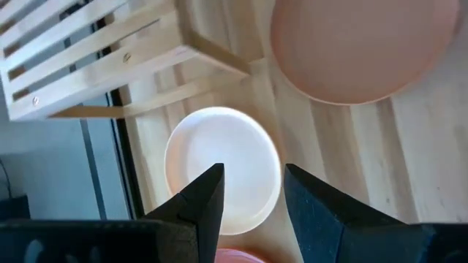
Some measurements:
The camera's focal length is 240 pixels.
In the image from the wrist camera, what shift lines the gripper up on the tan plate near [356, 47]?
(a) 13 centimeters to the left / 6 centimeters down
(b) 13 centimeters to the right / 6 centimeters up
(c) 13 centimeters to the left / 6 centimeters up
(d) 13 centimeters to the right / 6 centimeters down
(b)
Along the gripper's forward direction, how far do the fingertips have left to the tan plate?
(a) 20 centimeters
(b) 13 centimeters
(a)
